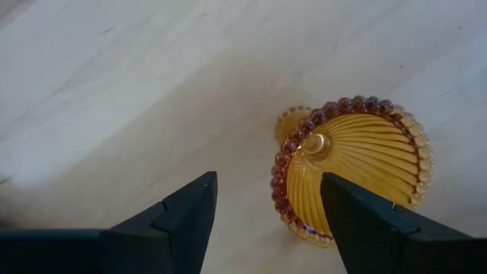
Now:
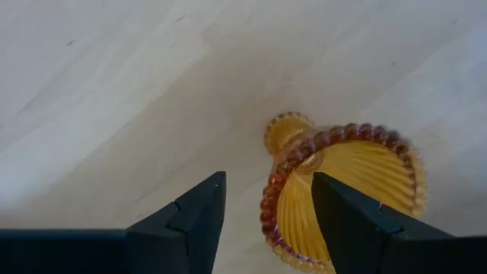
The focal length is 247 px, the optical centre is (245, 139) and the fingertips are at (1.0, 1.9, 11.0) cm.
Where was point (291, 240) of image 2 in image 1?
[306, 218]
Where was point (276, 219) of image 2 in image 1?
[288, 198]
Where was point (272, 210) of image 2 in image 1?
[282, 188]
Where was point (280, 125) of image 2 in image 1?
[290, 119]
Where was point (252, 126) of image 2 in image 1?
[263, 119]
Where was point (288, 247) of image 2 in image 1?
[303, 224]
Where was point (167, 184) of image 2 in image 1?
[177, 172]
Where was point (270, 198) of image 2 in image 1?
[278, 176]
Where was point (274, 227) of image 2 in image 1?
[287, 205]
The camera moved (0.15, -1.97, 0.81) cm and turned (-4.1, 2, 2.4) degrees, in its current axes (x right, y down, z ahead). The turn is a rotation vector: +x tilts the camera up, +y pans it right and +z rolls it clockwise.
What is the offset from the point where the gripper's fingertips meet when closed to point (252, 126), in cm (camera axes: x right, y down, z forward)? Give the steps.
Match in image 1: (263, 119)
Lens distortion: small
Without the rotation = (263, 119) rotated by (4.1, -2, -2.4) degrees = (253, 101)
Parallax in y = 101 - 126 = -25 px
Pixels from centre = 101 - 139 = -38 px
Depth = (focal length · move down - pixels from centre · move ahead) / parallax = (247 · (-1.97) - (-38) · 0.81) / (-25) = (-486.59 - (-30.78)) / (-25) = -455.81 / (-25) = 18.2 cm
Right of the camera = (x - centre x) · depth / focal length = (252 - 245) · 18.2 / 247 = 0.5 cm
Down from the camera = (y - centre y) · depth / focal length = (126 - 139) · 18.2 / 247 = -1.0 cm
From the fingertips = (right, down, depth) - fingertips = (0.5, -1.0, 18.2) - (1.0, 1.9, 11.0) = (-0.5, -2.9, 7.2) cm
Would closing now pinch that exact spot? no
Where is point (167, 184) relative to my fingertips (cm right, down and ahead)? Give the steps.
Match in image 1: (177, 172)
Lens distortion: small
Without the rotation = (177, 172) rotated by (4.1, -2, -2.4) degrees = (169, 157)
Parallax in y = 157 - 184 = -27 px
Pixels from centre = 157 - 139 = 18 px
Depth = (focal length · move down - pixels from centre · move ahead) / parallax = (247 · (-1.97) - 18 · 0.81) / (-27) = (-486.59 - 14.58) / (-27) = -501.17 / (-27) = 18.6 cm
Right of the camera = (x - centre x) · depth / focal length = (167 - 245) · 18.6 / 247 = -5.9 cm
Down from the camera = (y - centre y) · depth / focal length = (184 - 139) · 18.6 / 247 = 3.4 cm
From the fingertips = (right, down, depth) - fingertips = (-5.9, 3.4, 18.6) - (1.0, 1.9, 11.0) = (-6.9, 1.5, 7.6) cm
Would closing now pinch that exact spot? no
